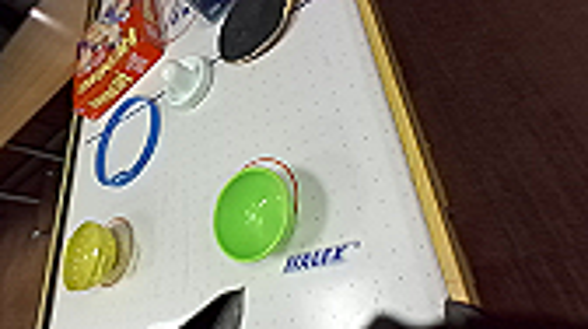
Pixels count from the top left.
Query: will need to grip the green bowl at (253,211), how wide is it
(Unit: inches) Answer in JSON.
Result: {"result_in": 4.3}
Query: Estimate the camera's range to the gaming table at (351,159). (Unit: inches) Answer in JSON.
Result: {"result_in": 14.4}
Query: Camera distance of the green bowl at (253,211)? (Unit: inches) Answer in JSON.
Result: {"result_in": 16.1}
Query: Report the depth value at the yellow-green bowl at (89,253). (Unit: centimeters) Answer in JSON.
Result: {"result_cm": 55.1}
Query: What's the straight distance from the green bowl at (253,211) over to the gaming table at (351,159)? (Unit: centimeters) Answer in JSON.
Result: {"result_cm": 14.4}
